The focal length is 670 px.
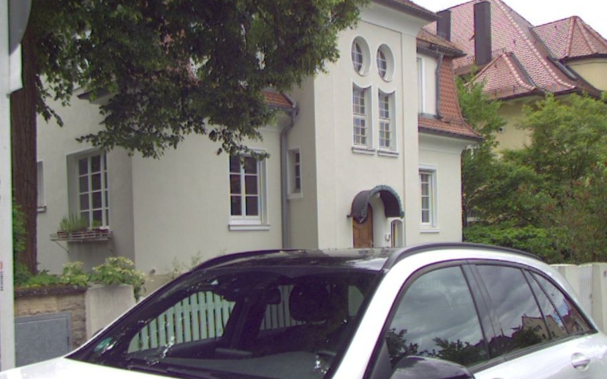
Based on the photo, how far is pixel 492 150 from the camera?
24579 mm

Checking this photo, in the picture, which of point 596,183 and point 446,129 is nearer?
point 596,183

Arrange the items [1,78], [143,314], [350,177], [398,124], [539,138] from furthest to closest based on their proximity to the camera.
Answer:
1. [539,138]
2. [398,124]
3. [350,177]
4. [1,78]
5. [143,314]

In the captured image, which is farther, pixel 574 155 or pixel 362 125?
pixel 574 155

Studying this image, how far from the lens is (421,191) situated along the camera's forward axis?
61.8 feet

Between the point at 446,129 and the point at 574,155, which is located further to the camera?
the point at 574,155

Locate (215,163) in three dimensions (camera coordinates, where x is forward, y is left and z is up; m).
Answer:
(14.73, 1.96, 0.55)

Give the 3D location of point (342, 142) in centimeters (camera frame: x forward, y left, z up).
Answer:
(1653, -89, 107)

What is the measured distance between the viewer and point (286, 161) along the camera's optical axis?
16282 millimetres

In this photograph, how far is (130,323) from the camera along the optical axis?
3085 millimetres

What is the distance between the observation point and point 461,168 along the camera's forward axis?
74.0 ft

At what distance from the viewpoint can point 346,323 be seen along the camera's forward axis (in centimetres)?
451

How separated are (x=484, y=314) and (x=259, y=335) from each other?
139 centimetres

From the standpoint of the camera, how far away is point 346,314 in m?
4.53

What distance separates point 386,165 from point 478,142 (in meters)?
8.92

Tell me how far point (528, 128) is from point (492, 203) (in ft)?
17.5

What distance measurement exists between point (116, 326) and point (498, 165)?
2336 cm

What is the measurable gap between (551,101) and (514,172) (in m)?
3.18

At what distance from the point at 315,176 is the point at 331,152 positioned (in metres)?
0.75

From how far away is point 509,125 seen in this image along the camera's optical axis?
29203 mm

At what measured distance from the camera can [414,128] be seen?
18.8 meters

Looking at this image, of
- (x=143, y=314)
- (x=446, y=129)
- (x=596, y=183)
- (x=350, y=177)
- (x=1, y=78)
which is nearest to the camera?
(x=143, y=314)

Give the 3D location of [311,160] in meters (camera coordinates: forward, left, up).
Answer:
(15.87, -0.15, 0.63)
